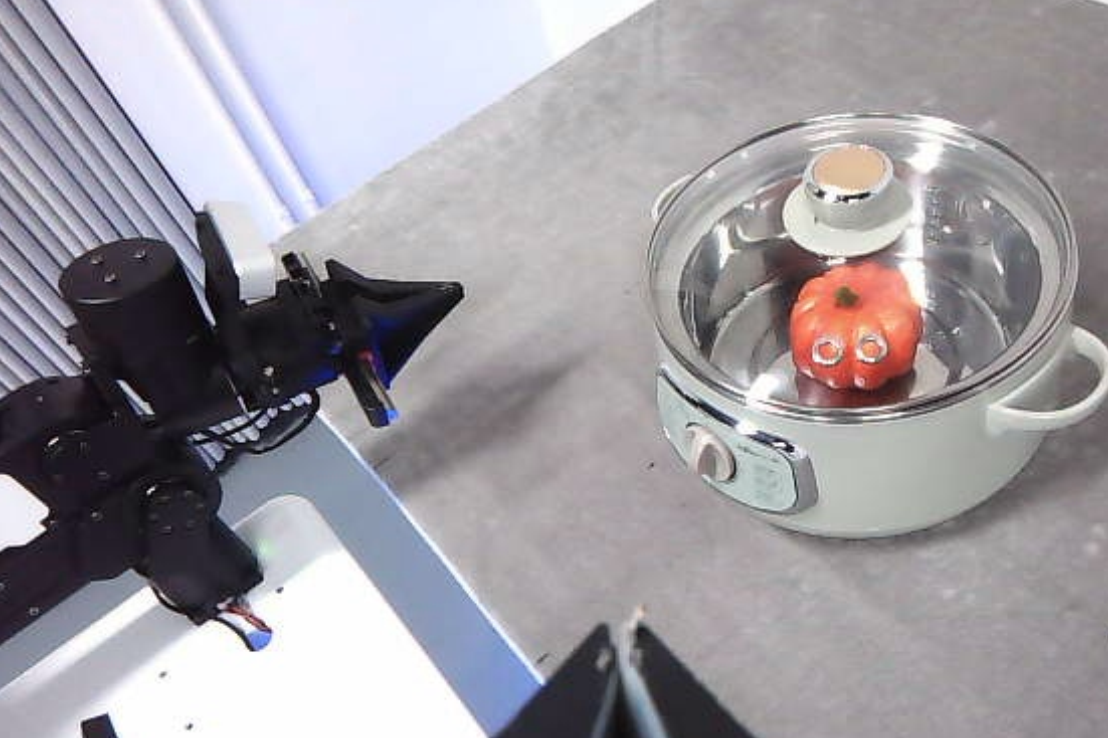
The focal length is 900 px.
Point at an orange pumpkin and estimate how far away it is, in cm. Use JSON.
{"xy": [857, 318], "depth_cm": 53.8}
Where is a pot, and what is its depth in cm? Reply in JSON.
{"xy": [875, 181], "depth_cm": 47.8}
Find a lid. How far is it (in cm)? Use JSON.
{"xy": [996, 274], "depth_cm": 56.9}
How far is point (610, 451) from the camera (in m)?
0.656
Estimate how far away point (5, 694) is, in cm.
63.2
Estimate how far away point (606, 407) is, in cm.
68.1
